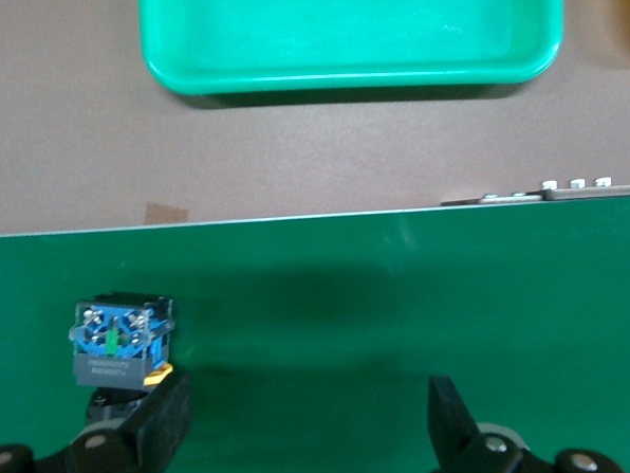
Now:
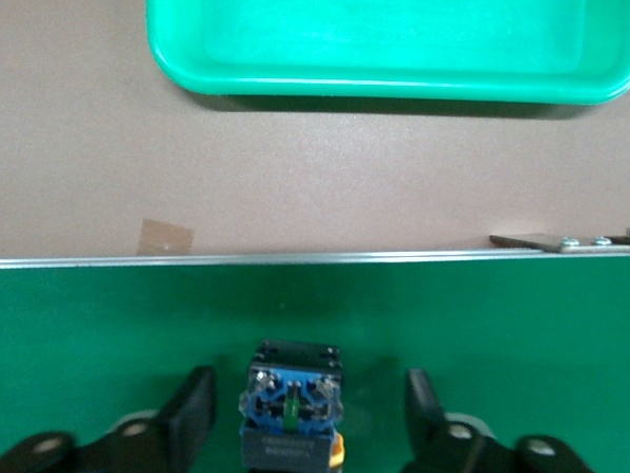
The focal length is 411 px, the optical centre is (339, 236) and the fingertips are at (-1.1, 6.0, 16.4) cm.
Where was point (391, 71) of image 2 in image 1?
[344, 66]
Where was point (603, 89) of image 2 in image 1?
[526, 68]
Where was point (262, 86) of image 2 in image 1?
[236, 85]
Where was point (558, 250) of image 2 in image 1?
[477, 201]
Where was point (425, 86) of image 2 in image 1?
[372, 76]
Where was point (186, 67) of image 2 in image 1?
[174, 73]
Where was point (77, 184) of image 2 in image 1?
[92, 177]
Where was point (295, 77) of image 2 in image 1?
[262, 77]
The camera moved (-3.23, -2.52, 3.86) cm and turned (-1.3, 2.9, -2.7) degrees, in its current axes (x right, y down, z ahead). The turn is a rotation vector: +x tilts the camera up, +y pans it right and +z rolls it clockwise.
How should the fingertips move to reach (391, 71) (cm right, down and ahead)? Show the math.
Same point in image 1: (344, 66)
Lens distortion: small
Without the rotation = (344, 66) rotated by (1.3, -2.9, 2.7) degrees = (331, 55)
Shift in x = 331 - 391 = -60 px
Pixels from centre = 331 - 339 = -8 px
Depth = (focal length × move right - pixels from centre × move ahead) / shift = (411 × (-3.23) - (-8) × 3.86) / (-60) = (-1327.53 - (-30.88)) / (-60) = -1296.65 / (-60) = 21.6 cm
Right of the camera = (x - centre x) × depth / focal length = (391 - 339) × 21.6 / 411 = 2.7 cm
Down from the camera = (y - centre y) × depth / focal length = (71 - 236) × 21.6 / 411 = -8.7 cm
From the fingertips = (right, down, depth) - fingertips = (2.7, -8.7, 21.6) - (-1.1, 6.0, 16.4) = (3.8, -14.7, 5.2) cm
Between the fingers? no
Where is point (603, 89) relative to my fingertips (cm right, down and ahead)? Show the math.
Same point in image 1: (526, 68)
Lens distortion: small
Without the rotation = (526, 68) rotated by (1.3, -2.9, 2.7) degrees = (511, 69)
Shift in x = 511 - 603 = -92 px
Pixels from centre = 511 - 339 = 172 px
Depth = (focal length × move right - pixels from centre × move ahead) / shift = (411 × (-3.23) - 172 × 3.86) / (-92) = (-1327.53 - 663.92) / (-92) = -1991.45 / (-92) = 21.6 cm
Right of the camera = (x - centre x) × depth / focal length = (603 - 339) × 21.6 / 411 = 13.9 cm
Down from the camera = (y - centre y) × depth / focal length = (89 - 236) × 21.6 / 411 = -7.7 cm
From the fingertips = (right, down, depth) - fingertips = (13.9, -7.7, 21.6) - (-1.1, 6.0, 16.4) = (15.0, -13.7, 5.2) cm
Between the fingers? no
